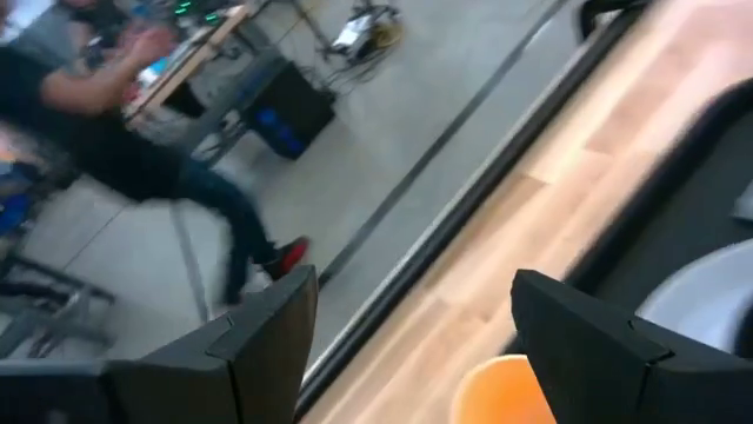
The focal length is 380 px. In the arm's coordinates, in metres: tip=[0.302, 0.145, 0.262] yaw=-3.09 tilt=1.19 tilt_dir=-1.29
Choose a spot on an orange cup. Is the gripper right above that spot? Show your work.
Orange cup: pixel (506, 389)
Where the gripper would land: below the picture
Offset right in the picture ≈ -0.022 m
Offset up in the picture ≈ 0.039 m
Picture right, in the arm's axes = (cos(yaw), sin(yaw)) = (cos(-3.09), sin(-3.09)) = (-0.999, -0.052)
Picture up, in the arm's axes = (-sin(yaw), cos(yaw)) = (0.052, -0.999)
Move = offset right * picture right + offset up * picture up = -0.022 * (-0.999, -0.052) + 0.039 * (0.052, -0.999) = (0.024, -0.038) m
Goal = tip + move = (0.302, 0.145) + (0.024, -0.038) = (0.326, 0.107) m
Distance to move = sqrt(0.024^2 + (-0.038)^2) = 0.045 m
Lined up (within 0.02 m)? 0.045 >= 0.02, so no
